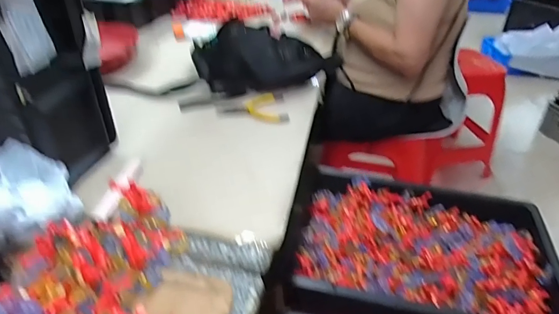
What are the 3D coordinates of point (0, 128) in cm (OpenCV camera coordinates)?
(-31.5, -3.2, 45.7)

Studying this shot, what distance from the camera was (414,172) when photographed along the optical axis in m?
1.283

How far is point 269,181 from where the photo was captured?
21.98 inches

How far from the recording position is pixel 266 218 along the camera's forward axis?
49.6 centimetres

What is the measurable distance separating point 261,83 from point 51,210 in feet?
1.507

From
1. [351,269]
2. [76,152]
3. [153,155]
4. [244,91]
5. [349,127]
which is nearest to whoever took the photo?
[76,152]

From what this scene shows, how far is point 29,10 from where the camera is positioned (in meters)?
0.435

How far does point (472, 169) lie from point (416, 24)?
3.774 feet

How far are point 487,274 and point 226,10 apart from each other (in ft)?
3.317

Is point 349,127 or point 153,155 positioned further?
point 349,127

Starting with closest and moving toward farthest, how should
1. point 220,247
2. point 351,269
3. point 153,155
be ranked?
point 220,247
point 153,155
point 351,269

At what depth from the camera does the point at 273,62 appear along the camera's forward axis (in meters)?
0.789

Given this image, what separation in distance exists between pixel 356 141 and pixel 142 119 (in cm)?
70.4

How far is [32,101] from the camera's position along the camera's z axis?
0.440 m

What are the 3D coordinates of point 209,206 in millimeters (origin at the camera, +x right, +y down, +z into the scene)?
(-90, 64, 518)

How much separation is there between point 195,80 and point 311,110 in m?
0.245

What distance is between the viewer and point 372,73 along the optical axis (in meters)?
1.107

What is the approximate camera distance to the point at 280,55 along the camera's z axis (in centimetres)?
78.9

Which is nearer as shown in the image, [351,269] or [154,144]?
[154,144]

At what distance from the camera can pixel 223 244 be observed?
461mm

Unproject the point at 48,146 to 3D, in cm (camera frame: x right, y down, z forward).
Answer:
(-26.7, -1.2, 46.6)

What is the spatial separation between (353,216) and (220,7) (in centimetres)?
83.4

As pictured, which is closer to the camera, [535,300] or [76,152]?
[76,152]
